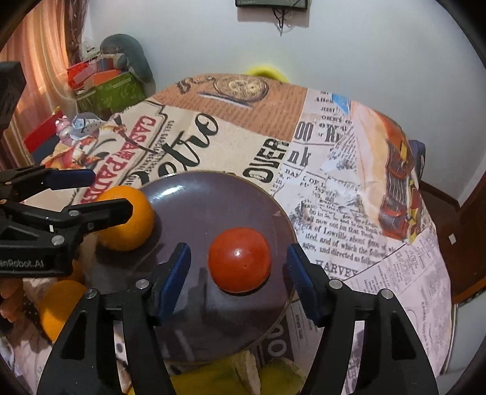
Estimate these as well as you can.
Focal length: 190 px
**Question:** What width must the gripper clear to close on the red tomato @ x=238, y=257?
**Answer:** around 4 centimetres

